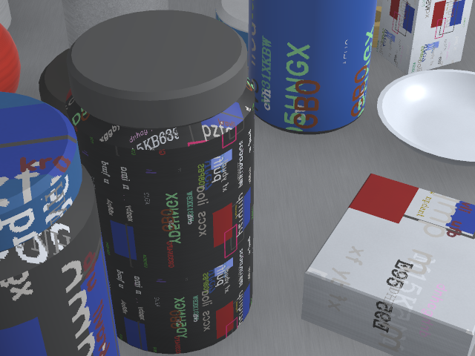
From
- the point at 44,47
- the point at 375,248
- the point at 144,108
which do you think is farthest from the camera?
the point at 44,47

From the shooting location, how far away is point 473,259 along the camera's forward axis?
0.336 metres

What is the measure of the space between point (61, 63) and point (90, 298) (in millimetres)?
275

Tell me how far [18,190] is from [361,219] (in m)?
0.205

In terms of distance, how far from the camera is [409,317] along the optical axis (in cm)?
31.5

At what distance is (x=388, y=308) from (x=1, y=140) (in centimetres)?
18.2

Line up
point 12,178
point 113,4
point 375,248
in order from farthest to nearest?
point 113,4, point 375,248, point 12,178

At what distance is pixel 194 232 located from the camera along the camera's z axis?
28.7 centimetres

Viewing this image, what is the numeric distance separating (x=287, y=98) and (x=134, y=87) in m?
0.205

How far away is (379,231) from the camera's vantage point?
35.0cm

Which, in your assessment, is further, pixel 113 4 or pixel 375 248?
pixel 113 4

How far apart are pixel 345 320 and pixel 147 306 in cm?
8.8

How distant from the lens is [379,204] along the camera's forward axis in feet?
1.199

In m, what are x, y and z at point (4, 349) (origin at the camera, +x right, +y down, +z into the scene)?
(-0.062, 0.045, 0.203)

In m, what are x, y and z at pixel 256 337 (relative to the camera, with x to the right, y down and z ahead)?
(0.008, 0.071, 0.342)

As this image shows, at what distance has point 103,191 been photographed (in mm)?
280

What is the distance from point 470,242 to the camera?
0.344 metres

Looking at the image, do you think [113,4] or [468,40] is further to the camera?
[468,40]

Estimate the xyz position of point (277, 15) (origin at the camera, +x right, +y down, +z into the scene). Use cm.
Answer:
(2.2, -8.9, 42.0)

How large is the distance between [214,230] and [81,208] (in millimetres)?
91

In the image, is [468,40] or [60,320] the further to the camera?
[468,40]

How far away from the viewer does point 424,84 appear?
486mm

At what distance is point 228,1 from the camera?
0.532 meters
